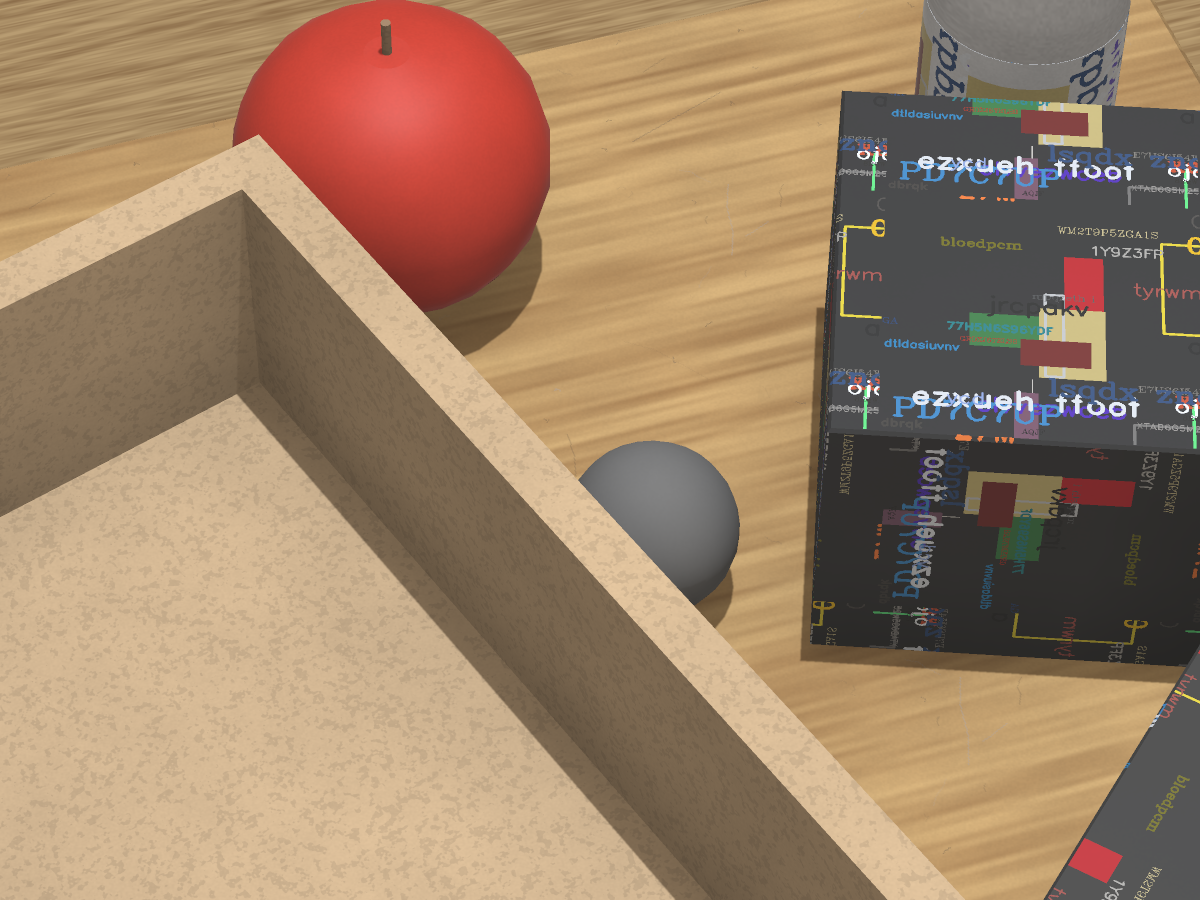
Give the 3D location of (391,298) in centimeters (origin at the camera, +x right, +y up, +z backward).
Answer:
(-5.0, 3.6, -92.9)

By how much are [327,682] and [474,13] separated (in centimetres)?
132.4

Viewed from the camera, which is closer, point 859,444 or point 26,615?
point 859,444

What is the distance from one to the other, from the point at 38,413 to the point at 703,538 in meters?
0.167

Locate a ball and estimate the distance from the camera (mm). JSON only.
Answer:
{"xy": [670, 510], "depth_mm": 933}

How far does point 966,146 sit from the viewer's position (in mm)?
953

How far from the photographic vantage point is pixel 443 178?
3.192 feet

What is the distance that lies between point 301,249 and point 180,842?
144 mm

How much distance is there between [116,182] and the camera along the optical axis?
1056 millimetres

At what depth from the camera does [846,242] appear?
0.932m

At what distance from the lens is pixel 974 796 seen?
0.930 m

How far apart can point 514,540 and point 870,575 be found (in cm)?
8.9

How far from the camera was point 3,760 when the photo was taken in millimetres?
931

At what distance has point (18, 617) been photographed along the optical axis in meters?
0.958

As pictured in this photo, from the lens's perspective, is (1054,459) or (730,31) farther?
(730,31)

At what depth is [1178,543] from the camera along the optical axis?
0.918m

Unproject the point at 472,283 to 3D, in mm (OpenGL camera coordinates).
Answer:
(-33, 43, -999)

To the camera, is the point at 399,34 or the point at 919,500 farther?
the point at 399,34
